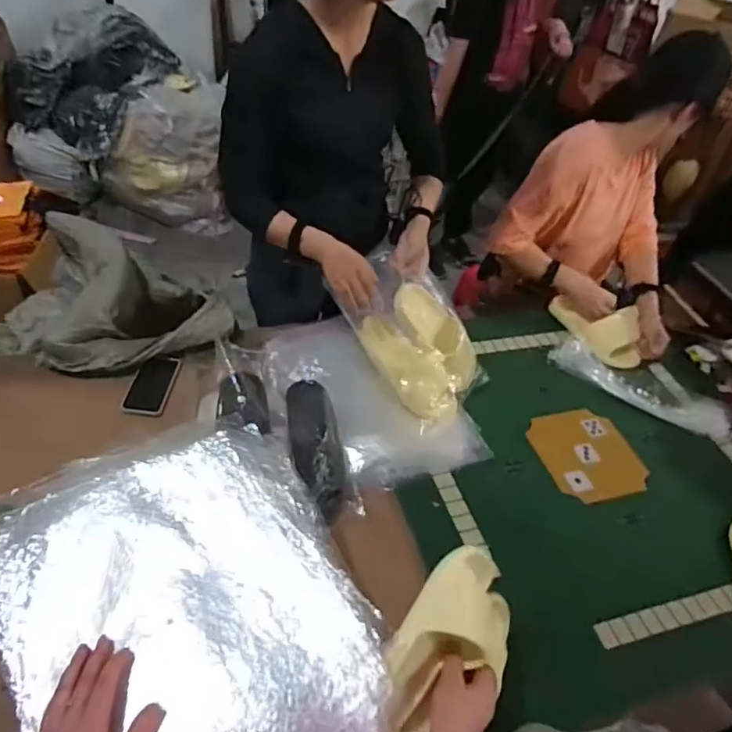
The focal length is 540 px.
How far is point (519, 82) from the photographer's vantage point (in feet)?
8.09

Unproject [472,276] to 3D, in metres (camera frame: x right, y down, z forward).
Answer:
(0.412, -0.340, 2.186)

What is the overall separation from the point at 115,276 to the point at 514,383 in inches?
40.45

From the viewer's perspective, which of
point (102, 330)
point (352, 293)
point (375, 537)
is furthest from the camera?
point (102, 330)

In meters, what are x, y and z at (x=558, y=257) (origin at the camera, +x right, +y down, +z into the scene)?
(0.550, -0.306, 1.628)

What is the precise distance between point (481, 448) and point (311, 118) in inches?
29.74

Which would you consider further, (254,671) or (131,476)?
(131,476)

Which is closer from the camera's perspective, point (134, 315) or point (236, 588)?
point (236, 588)

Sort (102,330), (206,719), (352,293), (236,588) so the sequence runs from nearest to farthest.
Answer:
1. (206,719)
2. (236,588)
3. (352,293)
4. (102,330)

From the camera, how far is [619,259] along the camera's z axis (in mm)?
1635

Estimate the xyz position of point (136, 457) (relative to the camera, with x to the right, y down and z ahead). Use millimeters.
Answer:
(-307, 123, 699)

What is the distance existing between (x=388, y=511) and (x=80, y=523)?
0.56m

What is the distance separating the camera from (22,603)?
559mm

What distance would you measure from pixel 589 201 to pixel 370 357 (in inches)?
30.39

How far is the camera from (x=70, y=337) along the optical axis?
117.9 centimetres

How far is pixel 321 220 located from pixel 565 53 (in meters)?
1.83

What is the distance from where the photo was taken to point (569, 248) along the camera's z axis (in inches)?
62.73

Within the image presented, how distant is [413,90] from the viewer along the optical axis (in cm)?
121.1

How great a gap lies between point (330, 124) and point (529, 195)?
23.09 inches

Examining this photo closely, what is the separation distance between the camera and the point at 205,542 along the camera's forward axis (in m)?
0.64

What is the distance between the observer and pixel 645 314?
5.056 feet

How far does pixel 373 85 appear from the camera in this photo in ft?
3.72

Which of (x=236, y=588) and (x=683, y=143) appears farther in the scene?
(x=683, y=143)
